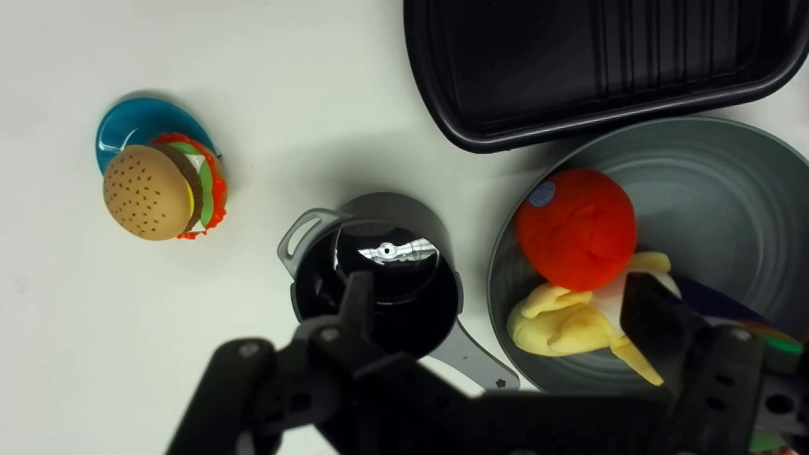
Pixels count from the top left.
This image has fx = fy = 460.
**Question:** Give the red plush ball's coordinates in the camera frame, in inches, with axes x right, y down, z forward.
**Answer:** [4.2, 0.0, 11.5]

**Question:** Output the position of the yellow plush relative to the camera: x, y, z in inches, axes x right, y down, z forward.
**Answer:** [4.4, 2.6, 13.1]

